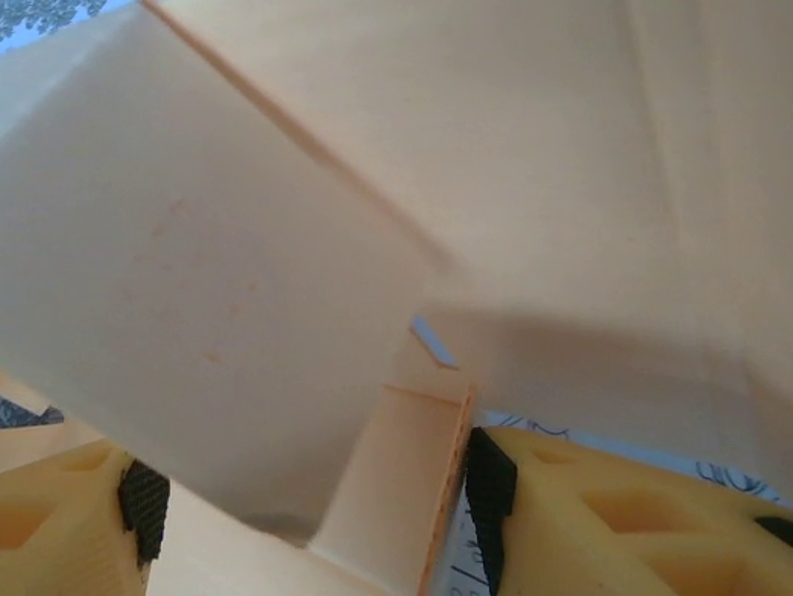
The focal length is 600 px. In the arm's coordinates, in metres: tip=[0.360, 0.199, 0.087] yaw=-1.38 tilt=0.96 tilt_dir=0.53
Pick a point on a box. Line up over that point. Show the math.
Box: pixel (278, 248)
Where the gripper would land: (318, 456)
Error right in the picture: about 0.013 m, after correcting for the viewing angle (in raw pixels, the point is left of the landing spot)
Error up in the picture: about 0.019 m
Picture right, in the arm's axes = (cos(yaw), sin(yaw)) = (cos(-1.38), sin(-1.38)) = (0.190, -0.982)
Picture up, in the arm's axes = (-sin(yaw), cos(yaw)) = (0.982, 0.190)
Move = error right * picture right + error up * picture up = 0.013 * (0.190, -0.982) + 0.019 * (0.982, 0.190) = (0.021, -0.009) m
Target = tip + move = (0.360, 0.199) + (0.021, -0.009) = (0.381, 0.190) m
Distance to move = sqrt(0.021^2 + (-0.009)^2) = 0.023 m
Lined up already (within 0.02 m)? 0.023 >= 0.02, so no
